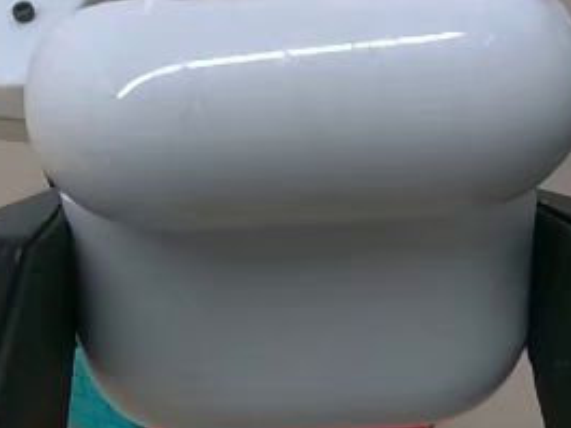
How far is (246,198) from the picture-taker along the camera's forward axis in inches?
3.01

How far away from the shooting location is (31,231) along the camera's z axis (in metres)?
0.083

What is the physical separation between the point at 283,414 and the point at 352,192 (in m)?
0.030

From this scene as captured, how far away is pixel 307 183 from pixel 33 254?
27mm

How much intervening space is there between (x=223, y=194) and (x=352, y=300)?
2.2cm

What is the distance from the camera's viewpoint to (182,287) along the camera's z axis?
87 millimetres

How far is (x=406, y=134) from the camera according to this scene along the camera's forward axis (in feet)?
0.244

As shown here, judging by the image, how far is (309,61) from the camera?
0.242 feet

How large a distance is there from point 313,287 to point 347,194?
0.015 metres

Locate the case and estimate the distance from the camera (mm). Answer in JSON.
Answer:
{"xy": [309, 222], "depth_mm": 81}

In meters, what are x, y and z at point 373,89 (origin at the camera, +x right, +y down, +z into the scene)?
(0.007, -0.011, 0.074)

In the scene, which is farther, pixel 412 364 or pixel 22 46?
pixel 22 46

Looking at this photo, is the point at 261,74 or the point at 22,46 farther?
the point at 22,46

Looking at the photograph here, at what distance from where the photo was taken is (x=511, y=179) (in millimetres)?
78

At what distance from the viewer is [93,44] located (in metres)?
0.074

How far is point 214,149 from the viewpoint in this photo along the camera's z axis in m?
0.073

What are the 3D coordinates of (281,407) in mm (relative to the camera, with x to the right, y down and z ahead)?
(-1, 21, 94)
